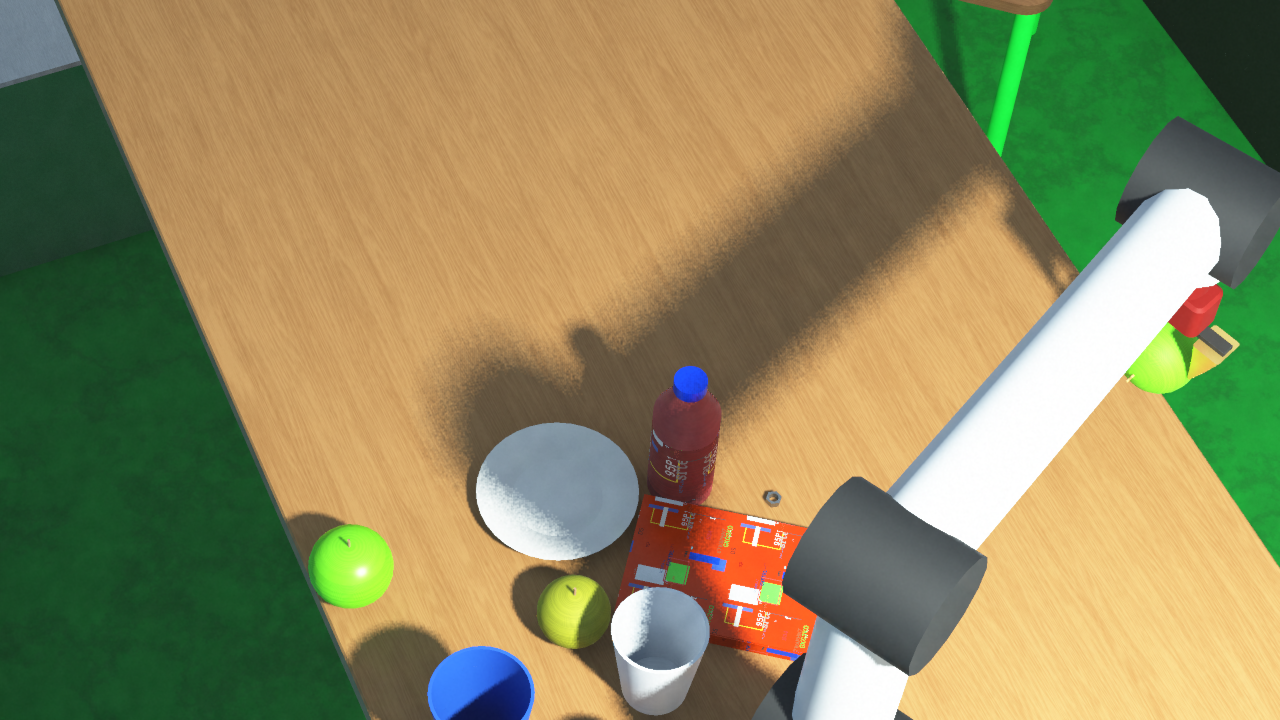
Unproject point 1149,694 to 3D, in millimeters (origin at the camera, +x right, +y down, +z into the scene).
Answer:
(451, 296, 2276)

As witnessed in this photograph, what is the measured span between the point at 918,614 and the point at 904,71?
100.5 centimetres

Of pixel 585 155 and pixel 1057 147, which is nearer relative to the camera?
pixel 585 155

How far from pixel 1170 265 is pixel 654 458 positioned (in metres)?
0.52

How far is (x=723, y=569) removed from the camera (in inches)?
90.98

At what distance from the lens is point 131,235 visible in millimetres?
3636

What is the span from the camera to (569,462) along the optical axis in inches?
93.85

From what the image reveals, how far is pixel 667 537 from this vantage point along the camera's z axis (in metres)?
2.33

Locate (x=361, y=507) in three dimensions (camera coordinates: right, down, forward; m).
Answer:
(-0.255, 0.135, 2.350)

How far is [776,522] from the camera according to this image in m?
2.34

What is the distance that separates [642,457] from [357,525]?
28.7 cm

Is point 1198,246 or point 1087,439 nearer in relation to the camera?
point 1198,246

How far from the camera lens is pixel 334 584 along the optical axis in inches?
88.18

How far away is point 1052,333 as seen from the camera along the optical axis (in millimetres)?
1987

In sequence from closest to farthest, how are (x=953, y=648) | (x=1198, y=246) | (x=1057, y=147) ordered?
1. (x=1198, y=246)
2. (x=953, y=648)
3. (x=1057, y=147)

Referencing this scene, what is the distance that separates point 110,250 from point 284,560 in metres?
0.58

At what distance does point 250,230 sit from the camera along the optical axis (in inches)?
99.54
